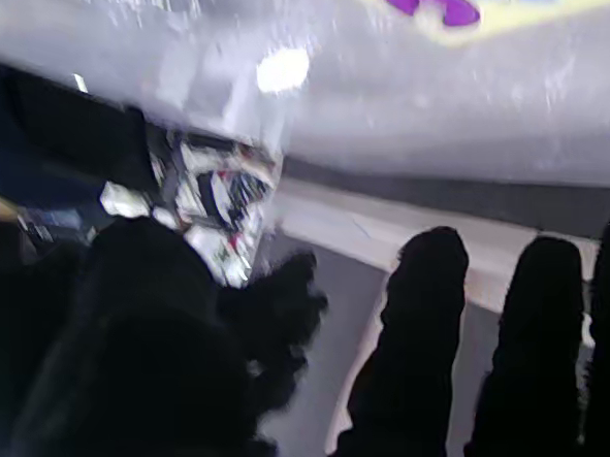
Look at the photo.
Input: the depth at the spot at pixel <557, 79>?
Output: 29.8 cm
Input: Say how much deeper the spot at pixel <342, 174> sits than the spot at pixel <519, 196>.
Output: 28.7 cm
Input: Of the spot at pixel <575, 184> and the spot at pixel <446, 57>, which lies nearer to the camera?
Output: the spot at pixel <446, 57>
Input: Calculate the distance from the spot at pixel <290, 7> to the spot at pixel <320, 431>.
Output: 64.0 cm
